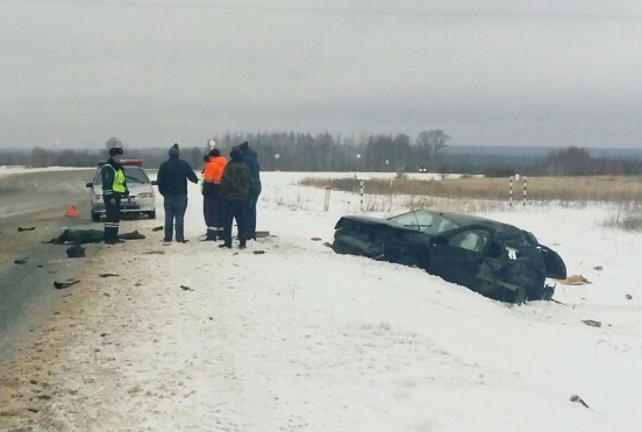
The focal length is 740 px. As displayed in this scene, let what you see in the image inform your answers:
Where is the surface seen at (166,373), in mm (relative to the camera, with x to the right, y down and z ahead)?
(-1387, 1413, 6706)

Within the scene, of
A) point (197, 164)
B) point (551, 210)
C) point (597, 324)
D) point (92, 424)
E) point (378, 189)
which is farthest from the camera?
point (197, 164)

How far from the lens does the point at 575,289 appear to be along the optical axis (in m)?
16.8

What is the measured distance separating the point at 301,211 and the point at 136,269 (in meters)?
13.9

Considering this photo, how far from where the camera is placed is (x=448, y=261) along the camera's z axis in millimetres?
13153

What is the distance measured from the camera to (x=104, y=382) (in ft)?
21.2

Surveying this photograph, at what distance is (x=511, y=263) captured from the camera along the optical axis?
43.2ft

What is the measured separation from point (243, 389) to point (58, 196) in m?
27.9

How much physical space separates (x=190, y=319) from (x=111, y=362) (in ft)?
5.35

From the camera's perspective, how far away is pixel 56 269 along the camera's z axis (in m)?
12.2

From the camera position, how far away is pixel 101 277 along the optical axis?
1114 centimetres

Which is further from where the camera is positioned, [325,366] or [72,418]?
[325,366]

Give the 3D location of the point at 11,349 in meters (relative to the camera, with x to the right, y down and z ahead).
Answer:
(-3.10, 1.34, 7.49)

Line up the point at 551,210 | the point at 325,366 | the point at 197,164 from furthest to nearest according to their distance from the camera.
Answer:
the point at 197,164 > the point at 551,210 > the point at 325,366

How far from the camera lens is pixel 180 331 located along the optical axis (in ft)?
26.4

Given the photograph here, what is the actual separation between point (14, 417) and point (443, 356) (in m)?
3.92

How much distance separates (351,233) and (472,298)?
117 inches

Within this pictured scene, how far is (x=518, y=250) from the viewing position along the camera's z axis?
1337cm

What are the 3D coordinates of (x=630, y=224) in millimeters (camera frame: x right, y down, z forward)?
(10757, 284, 25337)

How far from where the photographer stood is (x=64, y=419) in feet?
18.6

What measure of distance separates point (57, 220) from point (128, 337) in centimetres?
1390

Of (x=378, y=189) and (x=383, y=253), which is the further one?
(x=378, y=189)

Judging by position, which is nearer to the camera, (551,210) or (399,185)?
(551,210)
